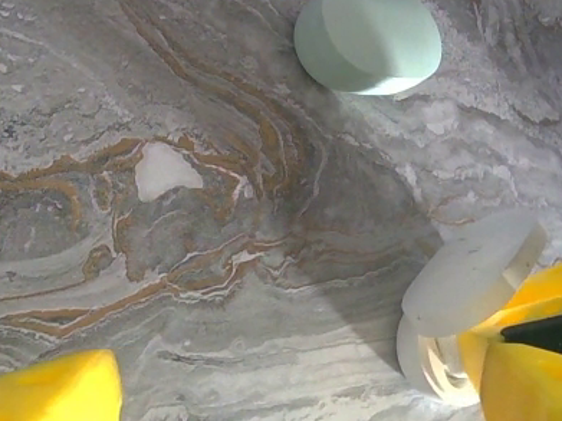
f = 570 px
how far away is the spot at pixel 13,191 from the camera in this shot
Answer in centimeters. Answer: 15.2 centimeters from the camera.
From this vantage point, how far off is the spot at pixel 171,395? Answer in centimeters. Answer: The spot at pixel 171,395 sits about 16.4 centimeters away.
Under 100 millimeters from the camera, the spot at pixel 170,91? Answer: no
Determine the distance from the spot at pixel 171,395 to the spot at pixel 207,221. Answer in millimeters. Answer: About 52 millimeters, straight-line.
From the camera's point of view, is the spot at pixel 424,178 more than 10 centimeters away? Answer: yes
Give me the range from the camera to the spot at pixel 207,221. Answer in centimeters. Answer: I'd estimate 18.0 centimeters.
